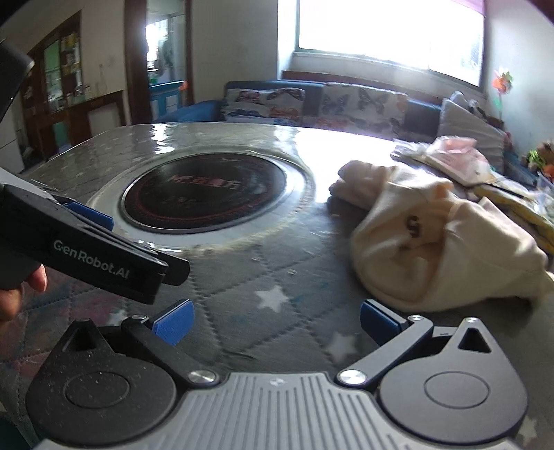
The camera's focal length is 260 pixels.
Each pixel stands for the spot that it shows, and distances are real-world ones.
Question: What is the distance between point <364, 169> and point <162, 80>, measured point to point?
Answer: about 424.1 cm

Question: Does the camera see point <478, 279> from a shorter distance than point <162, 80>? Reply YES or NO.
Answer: YES

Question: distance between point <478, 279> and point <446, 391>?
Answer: about 15.7 cm

